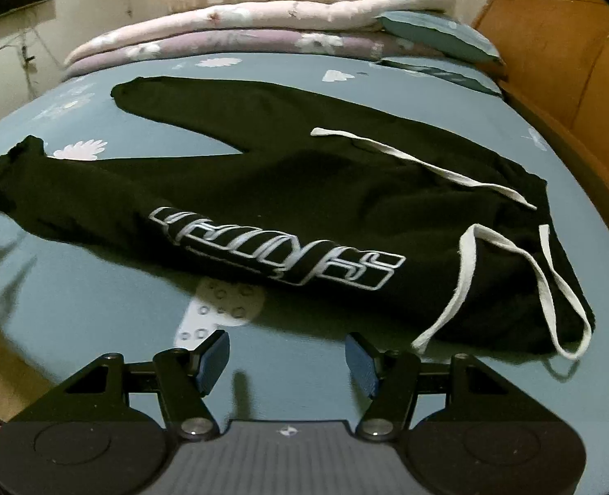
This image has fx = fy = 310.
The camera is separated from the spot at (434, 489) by 0.033 m.
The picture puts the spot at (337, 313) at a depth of 0.196 m.
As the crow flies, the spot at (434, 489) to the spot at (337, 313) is 0.162 m.
